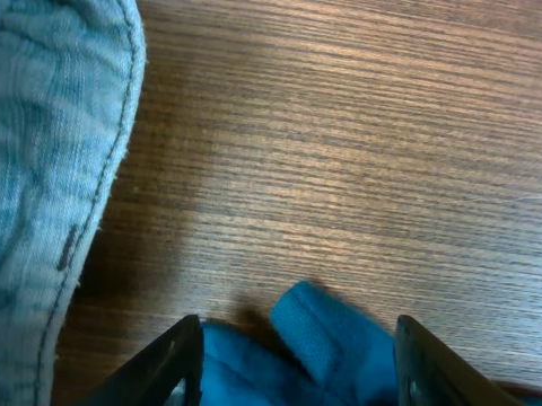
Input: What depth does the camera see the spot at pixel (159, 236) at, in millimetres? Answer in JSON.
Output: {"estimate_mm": 121}
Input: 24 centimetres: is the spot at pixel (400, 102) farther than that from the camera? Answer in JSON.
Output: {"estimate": false}
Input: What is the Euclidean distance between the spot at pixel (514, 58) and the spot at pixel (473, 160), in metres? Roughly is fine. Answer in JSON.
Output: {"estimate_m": 0.04}
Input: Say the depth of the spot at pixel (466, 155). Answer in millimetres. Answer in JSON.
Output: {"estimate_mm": 118}
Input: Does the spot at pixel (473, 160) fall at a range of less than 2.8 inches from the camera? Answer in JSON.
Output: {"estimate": false}
